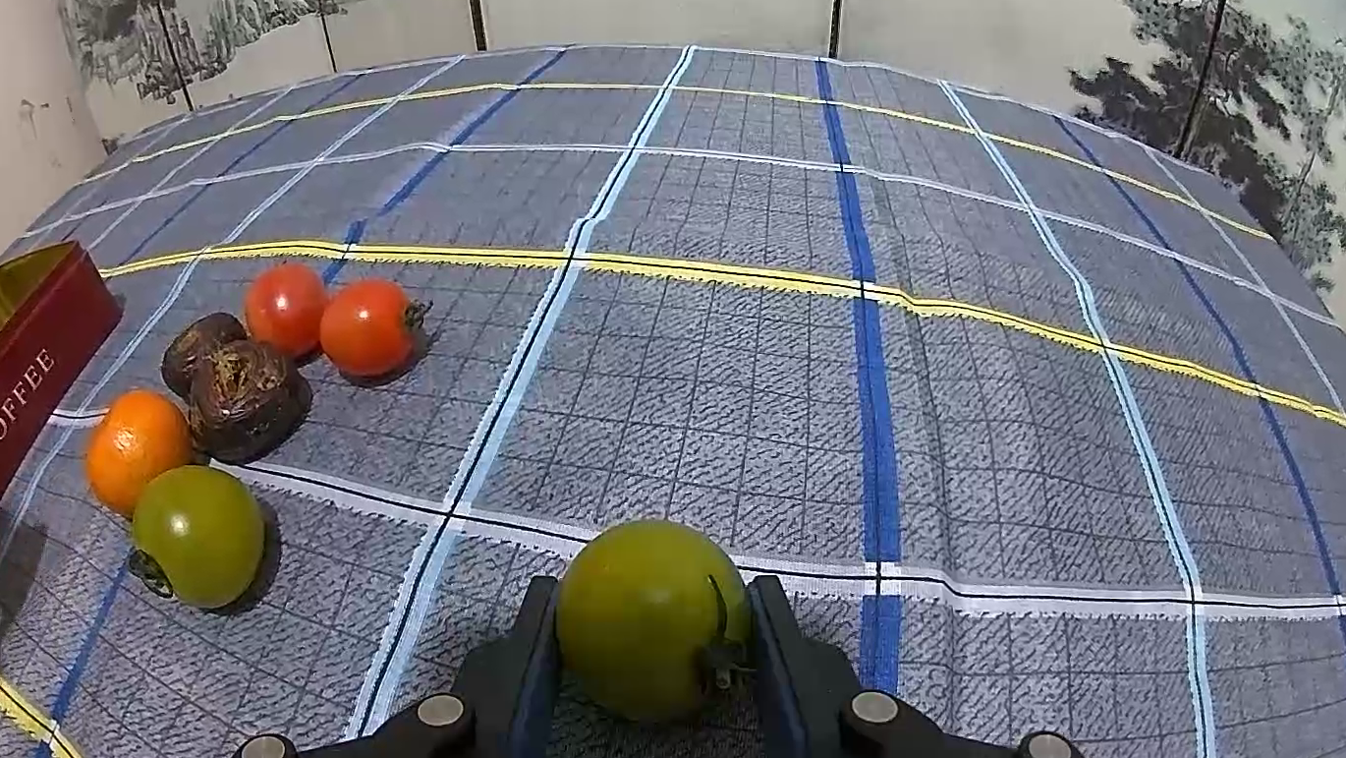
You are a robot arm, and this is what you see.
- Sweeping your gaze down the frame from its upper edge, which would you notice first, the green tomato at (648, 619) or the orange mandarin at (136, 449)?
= the orange mandarin
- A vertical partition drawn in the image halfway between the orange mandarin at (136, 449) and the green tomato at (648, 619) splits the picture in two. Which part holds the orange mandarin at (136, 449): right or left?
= left
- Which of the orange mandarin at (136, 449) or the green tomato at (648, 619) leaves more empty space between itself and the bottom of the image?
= the orange mandarin
